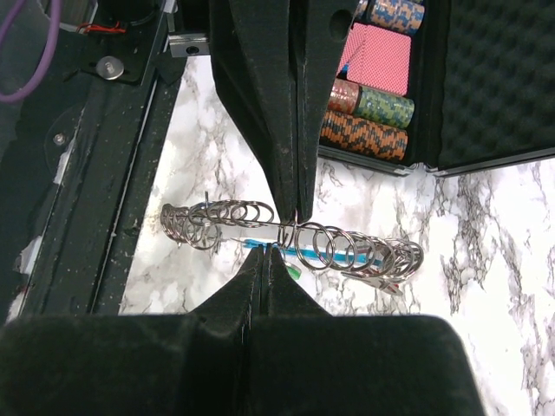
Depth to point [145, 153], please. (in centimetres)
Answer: 38.9 cm.
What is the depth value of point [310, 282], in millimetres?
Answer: 388 mm.
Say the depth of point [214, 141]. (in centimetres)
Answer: 40.3 cm.
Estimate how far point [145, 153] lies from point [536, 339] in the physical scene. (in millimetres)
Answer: 528 mm.
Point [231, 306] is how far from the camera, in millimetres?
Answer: 85 mm.
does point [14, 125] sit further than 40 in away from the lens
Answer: No.
